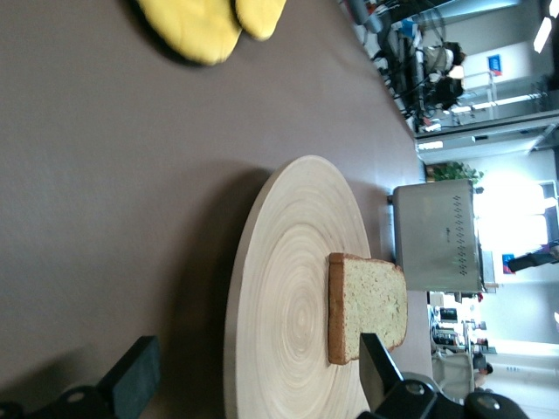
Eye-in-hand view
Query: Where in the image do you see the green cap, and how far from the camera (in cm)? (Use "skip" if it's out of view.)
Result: skip
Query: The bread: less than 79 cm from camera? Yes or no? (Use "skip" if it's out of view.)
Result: Yes.
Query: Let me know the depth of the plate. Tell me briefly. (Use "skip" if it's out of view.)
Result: About 29.1 cm.
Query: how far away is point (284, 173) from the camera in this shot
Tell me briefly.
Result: Estimated at 24.3 cm.
